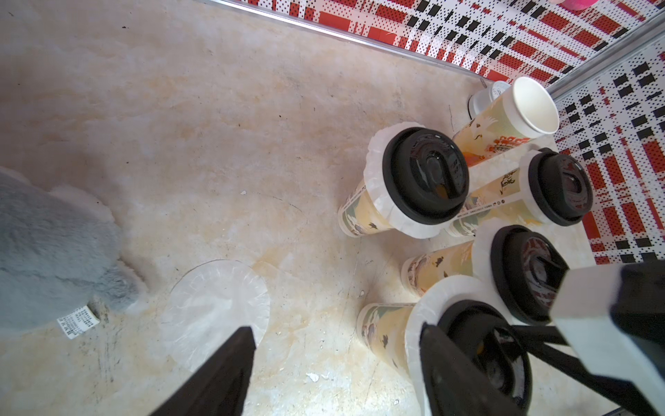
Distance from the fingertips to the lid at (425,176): 149 mm.
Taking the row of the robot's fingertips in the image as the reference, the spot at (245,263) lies above it.
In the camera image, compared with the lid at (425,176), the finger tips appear lower.
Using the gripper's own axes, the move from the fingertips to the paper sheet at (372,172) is 33 mm to the right, 16 mm up and 141 mm forward.
